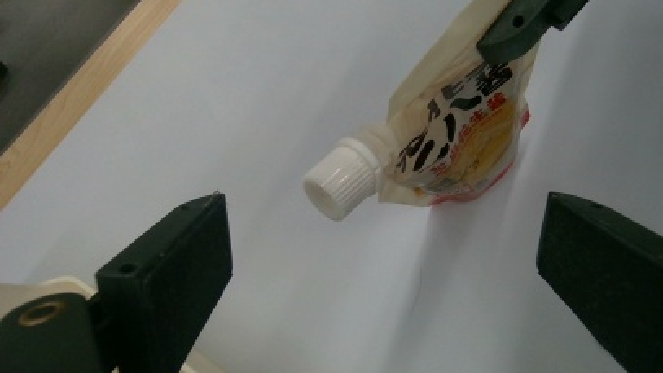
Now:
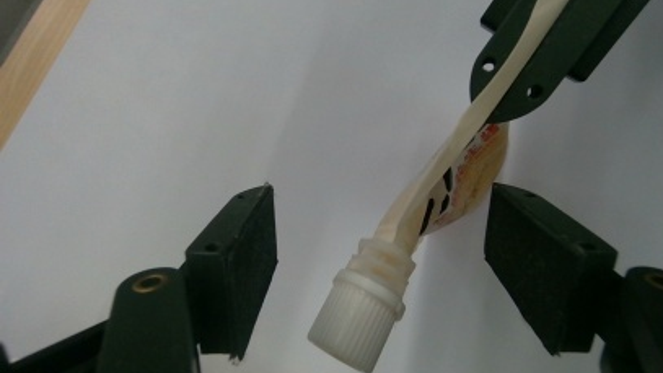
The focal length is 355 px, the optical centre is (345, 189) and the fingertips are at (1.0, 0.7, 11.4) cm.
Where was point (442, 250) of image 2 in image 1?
[446, 230]
